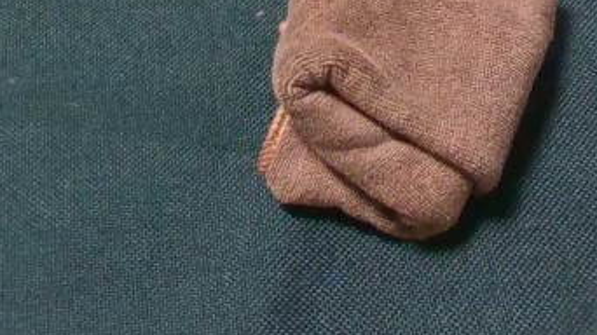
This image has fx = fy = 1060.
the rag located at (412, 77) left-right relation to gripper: Right
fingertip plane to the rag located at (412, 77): 224 mm
